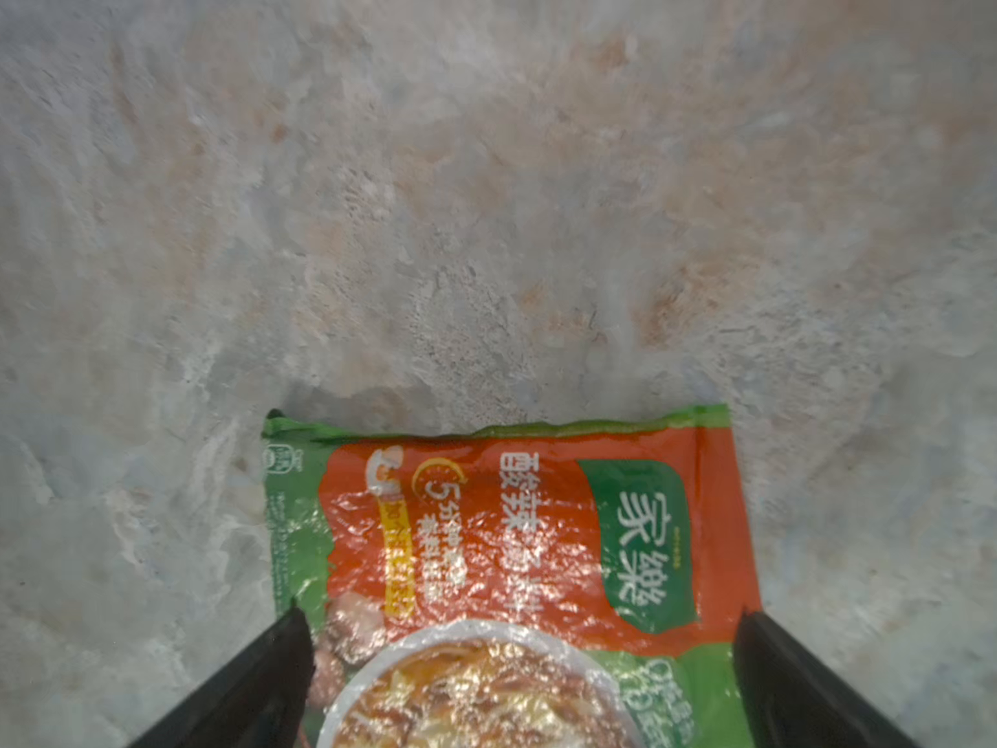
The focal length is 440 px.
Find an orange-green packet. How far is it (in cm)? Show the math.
Position in the image: (517, 575)
Opposite edges: (275, 597), (758, 590)
Span in pixels = √((758 − 275)² + (597 − 590)²) = 483 px
Real span ≈ 13.5 cm
Depth = focal length × real span ÷ span in pixels = 440 × 13.5 ÷ 483 = 12.3 cm
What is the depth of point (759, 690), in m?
0.089
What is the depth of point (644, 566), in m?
0.110
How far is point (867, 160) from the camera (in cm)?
10.4
